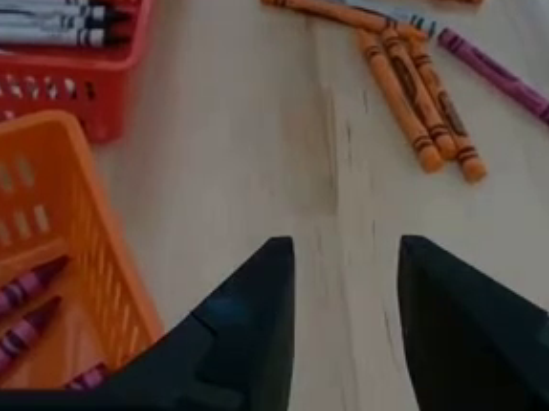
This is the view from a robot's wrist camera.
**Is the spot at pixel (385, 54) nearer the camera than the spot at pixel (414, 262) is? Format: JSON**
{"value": false}

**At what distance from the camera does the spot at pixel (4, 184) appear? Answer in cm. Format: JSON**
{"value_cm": 21.0}

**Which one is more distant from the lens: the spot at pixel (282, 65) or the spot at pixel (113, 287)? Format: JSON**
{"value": "spot at pixel (282, 65)"}

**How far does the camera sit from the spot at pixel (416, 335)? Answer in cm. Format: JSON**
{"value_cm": 9.5}

